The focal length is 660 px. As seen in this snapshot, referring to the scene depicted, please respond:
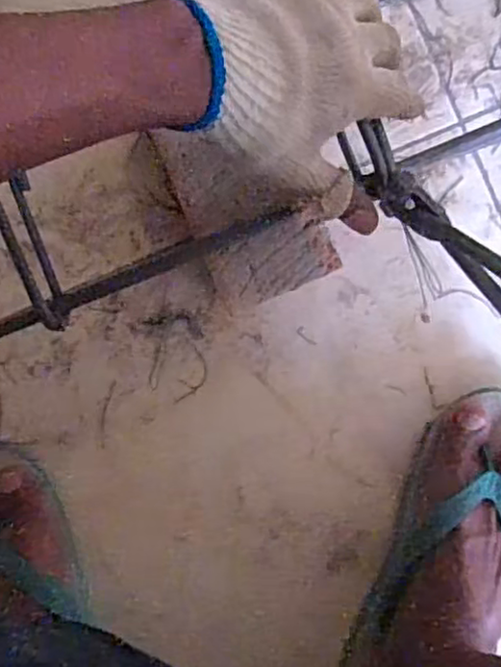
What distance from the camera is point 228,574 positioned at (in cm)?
54.8

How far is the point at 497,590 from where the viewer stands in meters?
0.51

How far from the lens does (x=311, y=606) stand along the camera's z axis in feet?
1.81

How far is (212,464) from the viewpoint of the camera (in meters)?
0.55

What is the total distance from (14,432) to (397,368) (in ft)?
1.02

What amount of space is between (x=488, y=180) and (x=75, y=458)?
1.309 ft

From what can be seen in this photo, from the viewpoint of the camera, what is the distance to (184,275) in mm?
528

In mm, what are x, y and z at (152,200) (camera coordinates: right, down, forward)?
(-79, -107, 523)

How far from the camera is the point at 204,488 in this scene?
54.9 cm

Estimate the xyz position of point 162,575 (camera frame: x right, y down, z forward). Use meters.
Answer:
(-0.069, 0.187, 0.538)

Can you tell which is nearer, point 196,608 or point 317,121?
point 317,121

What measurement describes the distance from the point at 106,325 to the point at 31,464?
123 millimetres

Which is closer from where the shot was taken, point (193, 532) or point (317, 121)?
point (317, 121)

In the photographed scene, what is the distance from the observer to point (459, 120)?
52.8 cm

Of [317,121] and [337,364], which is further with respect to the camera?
[337,364]

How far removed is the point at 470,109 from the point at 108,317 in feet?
1.10

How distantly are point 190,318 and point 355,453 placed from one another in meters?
0.17

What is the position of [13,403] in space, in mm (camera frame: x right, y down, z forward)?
(-189, 55, 531)

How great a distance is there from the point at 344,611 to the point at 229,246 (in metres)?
0.31

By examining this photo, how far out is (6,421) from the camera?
0.53 meters

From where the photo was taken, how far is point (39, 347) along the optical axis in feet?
1.74
